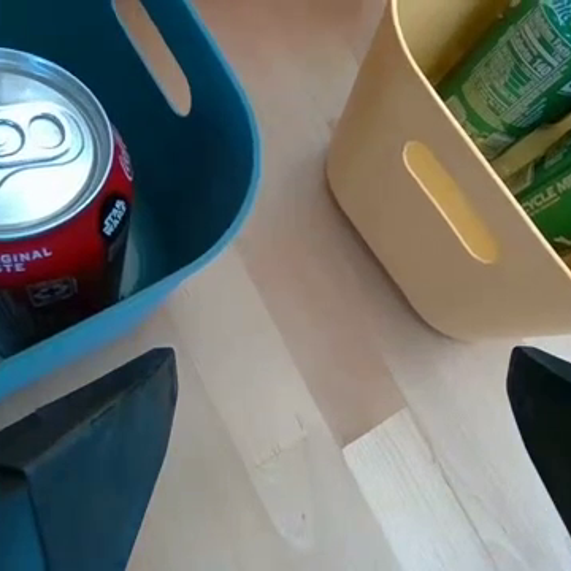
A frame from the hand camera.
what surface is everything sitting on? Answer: Light wooden surface
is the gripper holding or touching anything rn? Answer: No, the gripper is open with nothing between its fingers.
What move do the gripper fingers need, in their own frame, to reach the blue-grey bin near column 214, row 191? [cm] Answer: Left 4.5 centimeters; up 2.1 centimeters; forward 9.8 centimeters
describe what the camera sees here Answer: Two plastic bins, one blue with a red can in it and one yellow with green cans in it, sit on a wooden surface with dark gripper fingers at the lower edges.
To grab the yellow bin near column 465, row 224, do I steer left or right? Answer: Right
